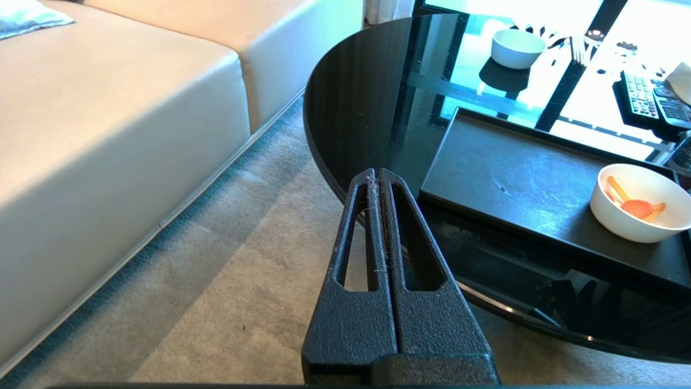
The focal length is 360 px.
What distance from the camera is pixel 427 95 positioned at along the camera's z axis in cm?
72.4

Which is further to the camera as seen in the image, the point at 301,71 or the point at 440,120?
the point at 301,71

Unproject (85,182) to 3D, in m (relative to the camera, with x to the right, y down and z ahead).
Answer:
(-0.439, -0.020, 0.601)

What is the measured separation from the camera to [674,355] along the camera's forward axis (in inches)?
15.13

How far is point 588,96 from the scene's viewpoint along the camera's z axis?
2.502 ft

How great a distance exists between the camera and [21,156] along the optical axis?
0.554 metres

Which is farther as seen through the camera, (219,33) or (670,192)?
(219,33)

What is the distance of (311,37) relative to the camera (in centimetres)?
120.4

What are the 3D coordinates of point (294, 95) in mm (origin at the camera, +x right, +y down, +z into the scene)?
(-177, -335, 1233)

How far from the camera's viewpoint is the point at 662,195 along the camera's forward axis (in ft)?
1.658

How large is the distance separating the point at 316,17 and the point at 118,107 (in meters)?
0.750

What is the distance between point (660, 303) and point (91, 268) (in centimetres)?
90.4

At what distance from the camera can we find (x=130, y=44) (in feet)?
2.771

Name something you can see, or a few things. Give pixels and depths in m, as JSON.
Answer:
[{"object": "tray", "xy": [516, 179], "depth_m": 0.556}, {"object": "dish", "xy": [642, 223], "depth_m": 0.445}]

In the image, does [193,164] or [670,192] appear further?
[193,164]

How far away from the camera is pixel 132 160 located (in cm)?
68.2

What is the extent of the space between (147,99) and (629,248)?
83.3cm

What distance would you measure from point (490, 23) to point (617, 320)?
0.872 metres
